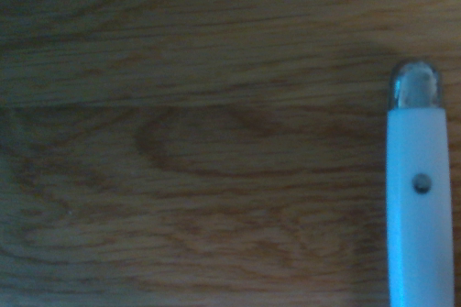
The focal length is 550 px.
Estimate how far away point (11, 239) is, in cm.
15.6
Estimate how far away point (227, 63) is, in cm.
15.9
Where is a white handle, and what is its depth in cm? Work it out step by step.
Pixel: (418, 214)
Opposite edges: (388, 241), (452, 239)
Span in the image = √((452 - 388)² + (241 - 239)²) = 64 px
True span ≈ 1.5 cm
Distance = focal length · true span / span in the image = 550 · 1.5 / 64 = 12.9 cm
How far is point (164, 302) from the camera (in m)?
0.153
